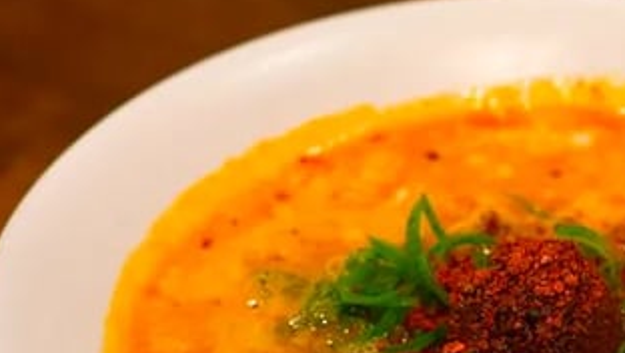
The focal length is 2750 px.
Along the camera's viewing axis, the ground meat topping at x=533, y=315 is 52 centimetres out.
